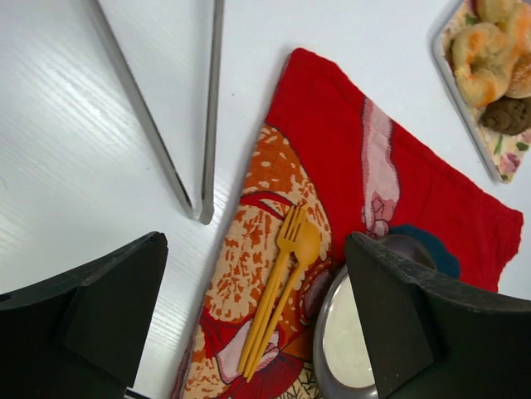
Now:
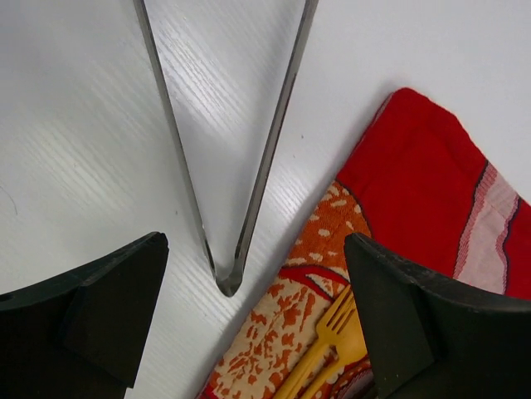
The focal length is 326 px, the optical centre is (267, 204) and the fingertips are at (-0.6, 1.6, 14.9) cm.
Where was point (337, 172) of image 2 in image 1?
[264, 117]
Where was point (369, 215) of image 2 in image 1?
[295, 145]
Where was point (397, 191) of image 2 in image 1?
[309, 125]
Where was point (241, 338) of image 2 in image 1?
[222, 262]
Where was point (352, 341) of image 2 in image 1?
[305, 246]
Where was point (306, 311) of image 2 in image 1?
[266, 230]
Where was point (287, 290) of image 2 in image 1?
[249, 214]
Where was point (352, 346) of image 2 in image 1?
[306, 250]
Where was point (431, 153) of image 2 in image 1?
[326, 93]
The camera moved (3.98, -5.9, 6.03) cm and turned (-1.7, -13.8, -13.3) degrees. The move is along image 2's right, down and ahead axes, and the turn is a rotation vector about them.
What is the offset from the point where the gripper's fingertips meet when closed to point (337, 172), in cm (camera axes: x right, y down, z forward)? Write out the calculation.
In image 1: (264, 117)
Lens distortion: small
Corrected for the turn = (264, 117) rotated by (1.7, 13.8, 13.3) degrees = (366, 114)
Disparity in y = 114 - 172 = -58 px
Pixels from centre = 114 - 204 = -90 px
Depth = (focal length * move down - pixels from centre * move ahead) / disparity = (326 * (-5.9) - (-90) * 6.03) / (-58) = (-1923.4 - (-542.7)) / (-58) = -1380.7 / (-58) = 23.8 cm
Right of the camera = (x - centre x) * depth / focal length = (337 - 267) * 23.8 / 326 = 5.1 cm
Down from the camera = (y - centre y) * depth / focal length = (172 - 204) * 23.8 / 326 = -2.3 cm
From the fingertips = (right, down, depth) - fingertips = (5.1, -2.3, 23.8) - (-0.6, 1.6, 14.9) = (5.7, -3.9, 8.9) cm
Between the fingers? no
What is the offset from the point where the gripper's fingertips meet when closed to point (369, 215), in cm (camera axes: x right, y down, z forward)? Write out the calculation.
In image 1: (295, 145)
Lens distortion: small
Corrected for the turn = (295, 145) rotated by (1.7, 13.8, 13.3) degrees = (392, 149)
Disparity in y = 149 - 215 = -66 px
Pixels from centre = 149 - 204 = -55 px
Depth = (focal length * move down - pixels from centre * move ahead) / disparity = (326 * (-5.9) - (-55) * 6.03) / (-66) = (-1923.4 - (-331.65)) / (-66) = -1591.75 / (-66) = 24.1 cm
Right of the camera = (x - centre x) * depth / focal length = (369 - 267) * 24.1 / 326 = 7.5 cm
Down from the camera = (y - centre y) * depth / focal length = (215 - 204) * 24.1 / 326 = 0.8 cm
From the fingertips = (right, down, depth) - fingertips = (7.5, 0.8, 24.1) - (-0.6, 1.6, 14.9) = (8.1, -0.8, 9.2) cm
Between the fingers? no
